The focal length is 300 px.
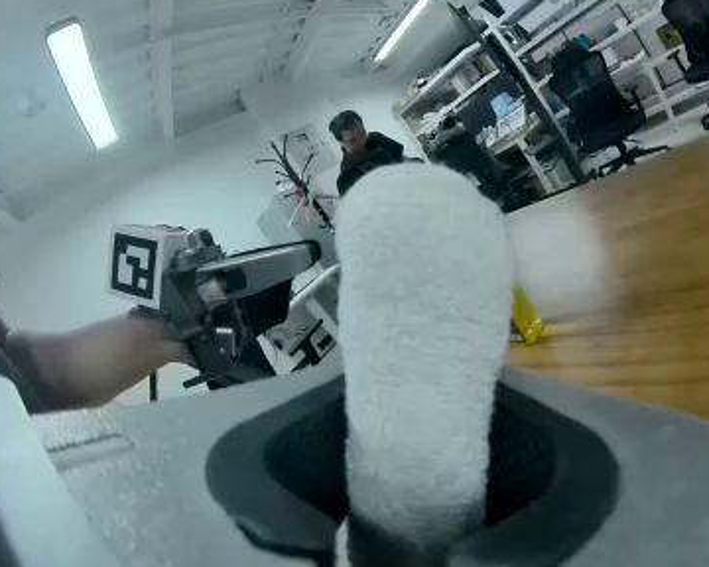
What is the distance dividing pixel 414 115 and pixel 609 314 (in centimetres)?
455.6

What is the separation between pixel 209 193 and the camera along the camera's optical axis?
2900 mm

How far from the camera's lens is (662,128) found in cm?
151.7

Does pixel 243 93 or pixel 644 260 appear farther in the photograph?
pixel 243 93

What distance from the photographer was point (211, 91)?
274.7cm

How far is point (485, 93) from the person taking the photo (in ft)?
8.844

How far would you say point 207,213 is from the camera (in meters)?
2.880

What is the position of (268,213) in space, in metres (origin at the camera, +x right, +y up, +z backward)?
(-0.799, 0.615, -2.706)

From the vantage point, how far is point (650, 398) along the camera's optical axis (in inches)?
6.95

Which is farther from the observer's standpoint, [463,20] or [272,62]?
[272,62]

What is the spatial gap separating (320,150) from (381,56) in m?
1.489

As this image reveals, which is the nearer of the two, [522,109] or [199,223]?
[522,109]

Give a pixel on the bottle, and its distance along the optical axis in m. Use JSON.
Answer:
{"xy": [526, 319], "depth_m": 0.354}

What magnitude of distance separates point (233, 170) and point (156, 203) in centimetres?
84.5

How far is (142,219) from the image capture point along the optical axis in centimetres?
266.6

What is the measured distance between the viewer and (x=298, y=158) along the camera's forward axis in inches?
122.47

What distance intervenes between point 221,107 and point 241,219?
142.5cm

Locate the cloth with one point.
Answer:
(422,331)

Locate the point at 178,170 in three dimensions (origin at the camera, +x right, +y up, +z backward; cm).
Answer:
(-186.4, 106.3, -281.4)
